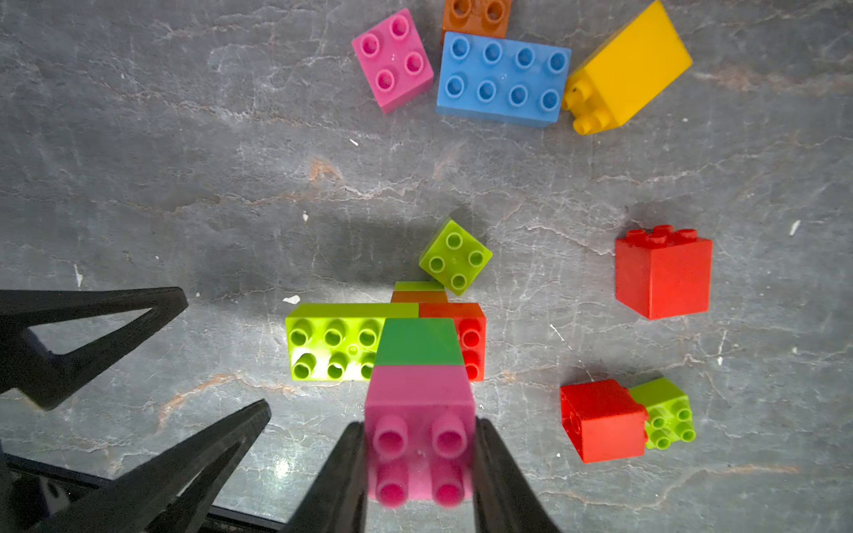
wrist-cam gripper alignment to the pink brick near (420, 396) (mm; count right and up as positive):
[0, 14]
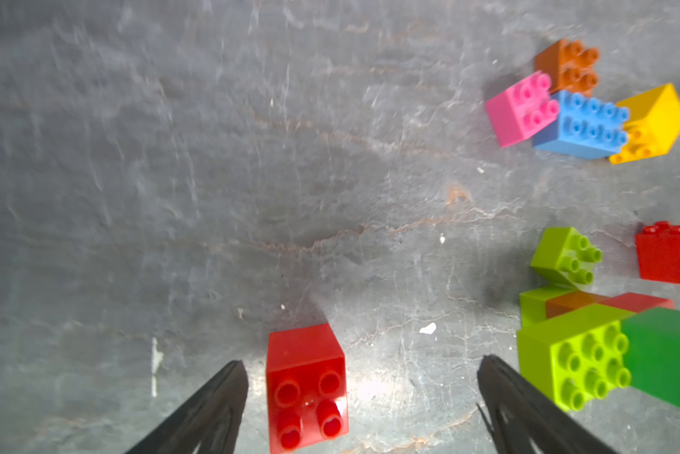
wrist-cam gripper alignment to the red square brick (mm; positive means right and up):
[-21, -12]
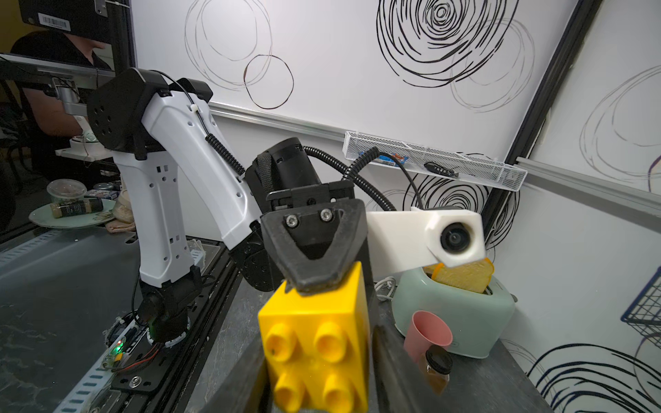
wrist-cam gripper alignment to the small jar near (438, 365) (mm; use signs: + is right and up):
[194, -319]
